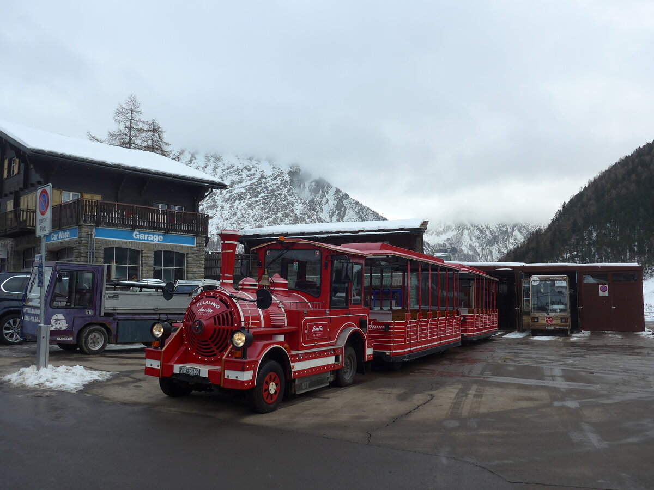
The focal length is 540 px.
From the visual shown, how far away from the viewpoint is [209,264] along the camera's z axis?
96.4 ft

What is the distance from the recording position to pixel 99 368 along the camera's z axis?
35.1 ft

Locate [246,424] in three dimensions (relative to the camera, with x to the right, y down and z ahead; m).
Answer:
(-0.97, 2.16, 6.51)

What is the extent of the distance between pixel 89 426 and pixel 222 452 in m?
1.92

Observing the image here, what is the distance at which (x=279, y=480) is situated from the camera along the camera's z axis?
4.62m

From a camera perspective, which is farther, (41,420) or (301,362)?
(301,362)

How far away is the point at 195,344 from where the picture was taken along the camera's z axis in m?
7.41

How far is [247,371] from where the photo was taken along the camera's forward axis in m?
6.69

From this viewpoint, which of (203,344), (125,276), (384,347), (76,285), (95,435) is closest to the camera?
(95,435)

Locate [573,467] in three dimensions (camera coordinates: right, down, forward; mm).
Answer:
(2325, 2099, 5094)

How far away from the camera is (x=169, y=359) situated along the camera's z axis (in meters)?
7.50

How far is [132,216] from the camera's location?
24.3 m

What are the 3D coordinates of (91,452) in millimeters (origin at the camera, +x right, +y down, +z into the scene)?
(-2292, 2021, 5266)

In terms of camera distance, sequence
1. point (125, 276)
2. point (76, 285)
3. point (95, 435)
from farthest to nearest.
point (125, 276) → point (76, 285) → point (95, 435)

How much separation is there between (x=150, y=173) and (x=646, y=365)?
21630 mm

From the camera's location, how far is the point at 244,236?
28141 mm

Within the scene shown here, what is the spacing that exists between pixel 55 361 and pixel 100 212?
514 inches

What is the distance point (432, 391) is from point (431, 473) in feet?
14.1

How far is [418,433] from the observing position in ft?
20.5

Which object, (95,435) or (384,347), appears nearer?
(95,435)

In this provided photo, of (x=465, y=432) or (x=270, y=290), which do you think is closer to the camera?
(x=465, y=432)

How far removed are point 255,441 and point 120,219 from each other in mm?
20339

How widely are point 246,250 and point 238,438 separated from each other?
20.0 m
